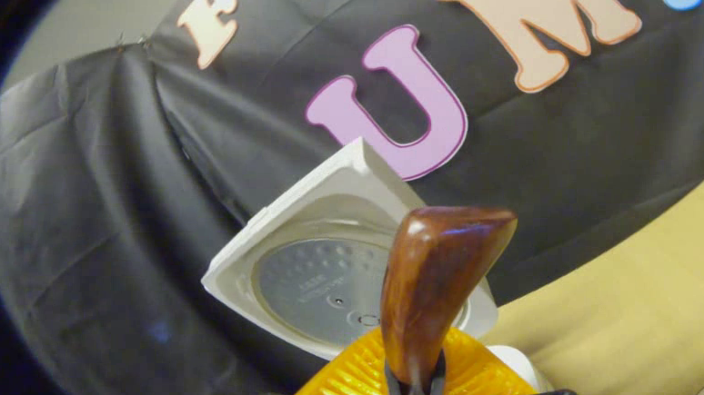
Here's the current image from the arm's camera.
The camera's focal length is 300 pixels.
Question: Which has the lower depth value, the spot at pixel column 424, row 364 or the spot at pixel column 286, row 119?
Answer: spot at pixel column 424, row 364

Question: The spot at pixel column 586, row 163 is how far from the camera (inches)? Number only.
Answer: 16.2

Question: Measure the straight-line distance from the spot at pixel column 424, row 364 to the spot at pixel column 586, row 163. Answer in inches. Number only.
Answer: 21.5

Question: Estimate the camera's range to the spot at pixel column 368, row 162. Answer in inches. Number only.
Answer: 6.3

